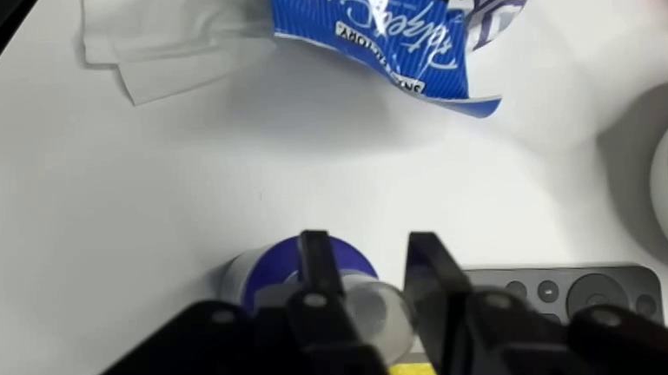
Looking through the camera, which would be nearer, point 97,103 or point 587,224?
point 97,103

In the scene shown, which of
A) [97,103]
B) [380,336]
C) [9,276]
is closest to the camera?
[380,336]

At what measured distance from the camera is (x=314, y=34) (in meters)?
0.258

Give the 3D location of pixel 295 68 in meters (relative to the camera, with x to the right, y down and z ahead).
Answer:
(-0.023, -0.070, 0.374)

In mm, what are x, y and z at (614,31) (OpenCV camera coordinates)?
(173, -97, 427)

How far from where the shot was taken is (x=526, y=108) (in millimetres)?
405

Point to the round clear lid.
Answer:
[381, 319]

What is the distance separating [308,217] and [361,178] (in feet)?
0.128

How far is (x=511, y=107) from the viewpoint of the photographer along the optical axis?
40.3 centimetres

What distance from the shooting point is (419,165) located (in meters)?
0.384

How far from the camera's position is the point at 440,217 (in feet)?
1.255

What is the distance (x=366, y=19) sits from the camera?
30.8 centimetres

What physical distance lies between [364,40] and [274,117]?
0.304 ft

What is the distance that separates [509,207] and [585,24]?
128 millimetres

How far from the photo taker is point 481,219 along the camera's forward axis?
388 millimetres

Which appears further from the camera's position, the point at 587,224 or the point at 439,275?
the point at 587,224

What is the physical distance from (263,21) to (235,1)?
21 millimetres

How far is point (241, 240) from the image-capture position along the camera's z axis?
0.353 meters

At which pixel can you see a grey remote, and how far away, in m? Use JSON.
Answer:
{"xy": [603, 279], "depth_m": 0.394}
